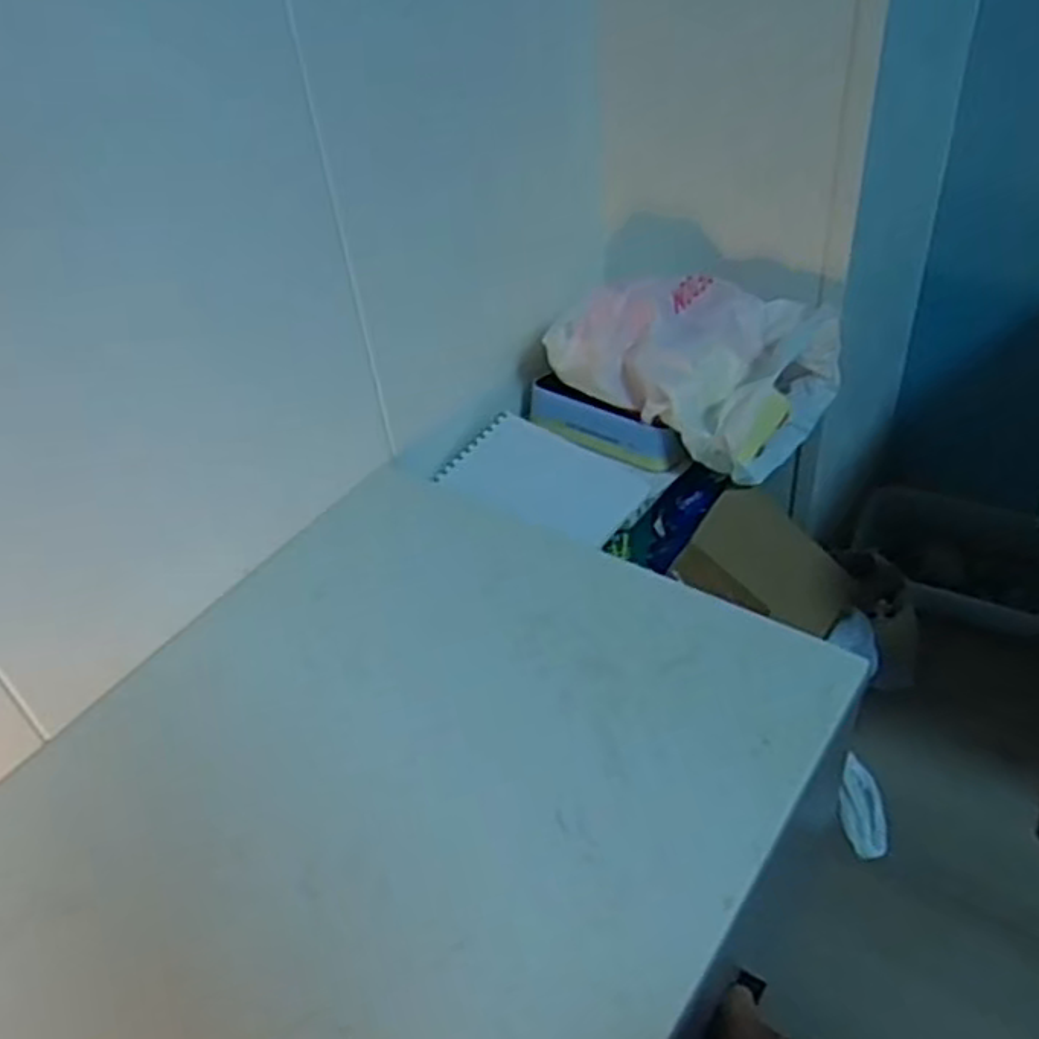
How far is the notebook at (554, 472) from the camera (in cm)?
102.9
